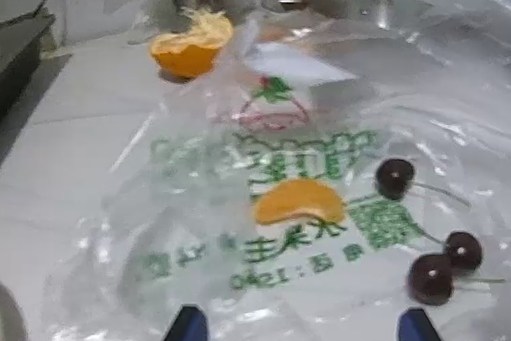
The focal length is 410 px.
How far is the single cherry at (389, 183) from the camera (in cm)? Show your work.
Real span ~ 3.1 cm
Opposite edges: (381, 196), (405, 160)
Span in the image = sqrt((405 - 381)**2 + (196 - 160)**2) = 43 px
Depth = focal length * real span / span in the image = 410 * 3.1 / 43 = 29.6 cm
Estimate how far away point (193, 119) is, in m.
0.264
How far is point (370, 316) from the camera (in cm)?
21.7
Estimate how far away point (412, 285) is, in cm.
21.8
